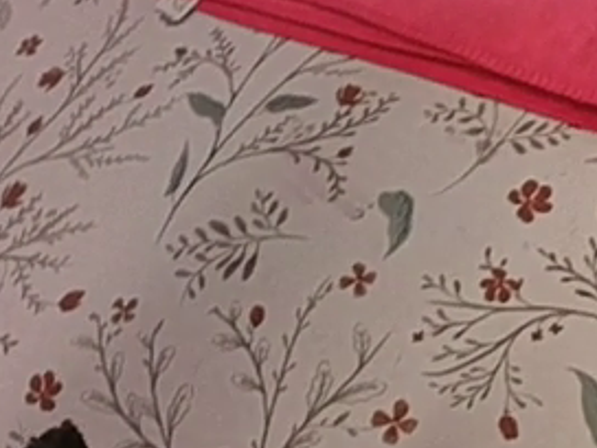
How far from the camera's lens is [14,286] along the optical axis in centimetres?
31.0

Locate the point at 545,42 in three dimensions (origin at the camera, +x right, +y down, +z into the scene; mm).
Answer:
(100, -73, 285)

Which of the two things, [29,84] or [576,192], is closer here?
[576,192]

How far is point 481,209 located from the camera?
0.265m

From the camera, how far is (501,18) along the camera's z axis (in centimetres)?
29.9

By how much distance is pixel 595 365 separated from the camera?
0.729 feet

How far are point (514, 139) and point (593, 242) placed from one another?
0.179 feet

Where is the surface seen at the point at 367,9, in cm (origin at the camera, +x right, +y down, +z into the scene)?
(3.0, -9.6, 32.6)

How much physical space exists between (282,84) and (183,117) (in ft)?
0.156

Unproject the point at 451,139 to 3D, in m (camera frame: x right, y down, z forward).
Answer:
(0.059, -0.033, 0.286)

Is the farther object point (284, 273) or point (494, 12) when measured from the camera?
point (494, 12)

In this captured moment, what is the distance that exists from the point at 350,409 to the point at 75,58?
245 millimetres

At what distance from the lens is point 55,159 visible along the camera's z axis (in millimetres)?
345

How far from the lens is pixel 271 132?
0.315m

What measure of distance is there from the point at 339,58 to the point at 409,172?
0.240ft

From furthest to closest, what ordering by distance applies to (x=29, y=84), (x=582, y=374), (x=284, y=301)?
(x=29, y=84) > (x=284, y=301) > (x=582, y=374)

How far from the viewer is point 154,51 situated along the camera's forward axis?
1.203 feet

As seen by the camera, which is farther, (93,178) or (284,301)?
(93,178)

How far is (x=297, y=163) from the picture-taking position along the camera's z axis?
0.301m

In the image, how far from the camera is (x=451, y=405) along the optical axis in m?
0.232

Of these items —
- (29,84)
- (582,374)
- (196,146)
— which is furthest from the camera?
(29,84)

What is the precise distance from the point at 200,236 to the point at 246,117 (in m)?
0.060

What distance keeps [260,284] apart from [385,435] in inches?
2.95
